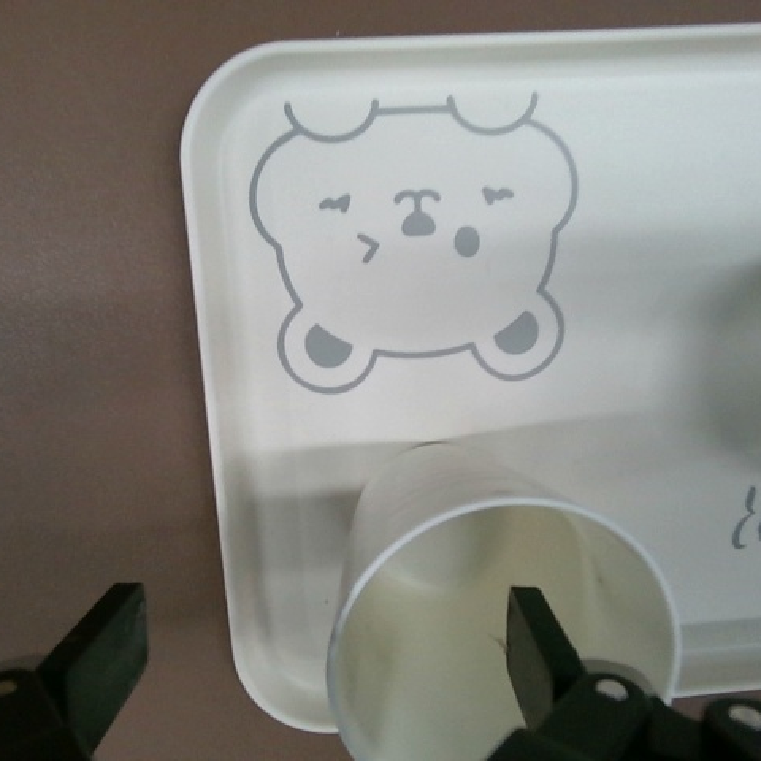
Best lateral move for the gripper to line up with the cup: right.
On the horizontal axis of the image, the gripper is positioned relative to the tray located at (552, 252) on the left.
For the tray located at (552, 252) versus the cup in the camera frame, the vertical direction is up.
